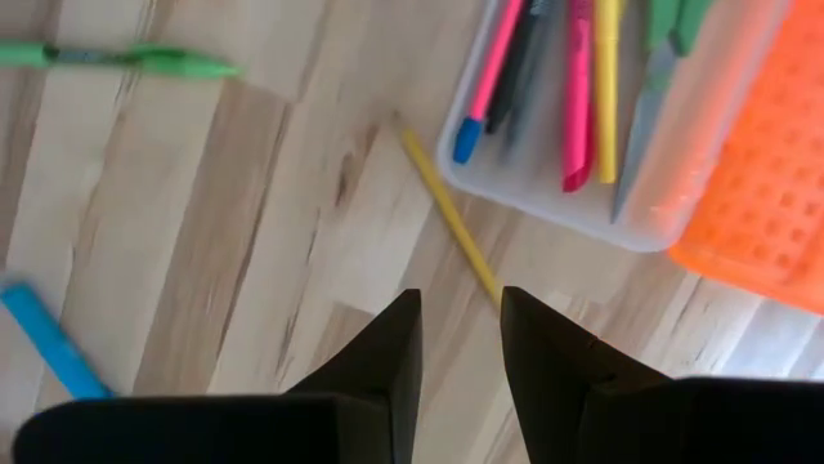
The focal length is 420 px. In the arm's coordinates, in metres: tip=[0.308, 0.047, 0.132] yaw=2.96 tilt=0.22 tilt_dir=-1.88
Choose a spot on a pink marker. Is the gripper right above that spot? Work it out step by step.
Pink marker: at (473, 121)
Where the gripper would land: (432, 229)
Error right in the picture ≈ 0.021 m
Error up in the picture ≈ 0.062 m
Picture right, in the arm's axes = (cos(yaw), sin(yaw)) = (cos(2.96), sin(2.96)) = (-0.984, 0.181)
Picture up, in the arm's axes = (-sin(yaw), cos(yaw)) = (-0.181, -0.984)
Move = error right * picture right + error up * picture up = 0.021 * (-0.984, 0.181) + 0.062 * (-0.181, -0.984) = (-0.032, -0.057) m
Target = tip + move = (0.308, 0.047) + (-0.032, -0.057) = (0.276, -0.010) m
Length of the move = sqrt((-0.032)^2 + (-0.057)^2) = 0.065 m
Lined up (within 0.02 m)? 0.065 >= 0.02, so no
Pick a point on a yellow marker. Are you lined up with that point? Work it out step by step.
Yellow marker: at (419, 156)
Where the gripper would land: (432, 229)
Error right in the picture ≈ -0.008 m
Error up in the picture ≈ 0.043 m
Picture right, in the arm's axes = (cos(yaw), sin(yaw)) = (cos(2.96), sin(2.96)) = (-0.984, 0.181)
Picture up, in the arm's axes = (-sin(yaw), cos(yaw)) = (-0.181, -0.984)
Move = error right * picture right + error up * picture up = -0.008 * (-0.984, 0.181) + 0.043 * (-0.181, -0.984) = (0.000, -0.044) m
Target = tip + move = (0.308, 0.047) + (0.000, -0.044) = (0.308, 0.003) m
Length of the move = sqrt(0.000^2 + (-0.044)^2) = 0.044 m
Lined up (within 0.02 m)? 0.044 >= 0.02, so no
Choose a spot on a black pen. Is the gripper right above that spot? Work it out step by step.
Black pen: at (496, 107)
Where the gripper would land: (432, 229)
Error right in the picture ≈ 0.034 m
Error up in the picture ≈ 0.069 m
Picture right, in the arm's axes = (cos(yaw), sin(yaw)) = (cos(2.96), sin(2.96)) = (-0.984, 0.181)
Picture up, in the arm's axes = (-sin(yaw), cos(yaw)) = (-0.181, -0.984)
Move = error right * picture right + error up * picture up = 0.034 * (-0.984, 0.181) + 0.069 * (-0.181, -0.984) = (-0.046, -0.062) m
Target = tip + move = (0.308, 0.047) + (-0.046, -0.062) = (0.262, -0.015) m
Length of the move = sqrt((-0.046)^2 + (-0.062)^2) = 0.077 m
Lined up (within 0.02 m)? 0.077 >= 0.02, so no
